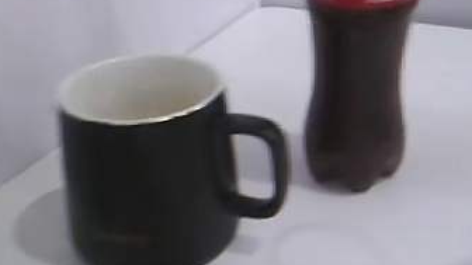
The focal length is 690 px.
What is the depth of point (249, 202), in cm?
35.3
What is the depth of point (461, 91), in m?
0.528
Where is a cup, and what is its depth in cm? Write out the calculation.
Position in the image: (156, 204)
Opposite edges: (66, 176), (287, 154)
Size in pixels = sqrt((287 - 66)^2 + (176 - 154)^2) = 222 px
Real size ≈ 10.6 cm
Depth = focal length * real size / size in pixels = 690 * 10.6 / 222 = 32.9 cm
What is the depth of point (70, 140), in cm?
32.0
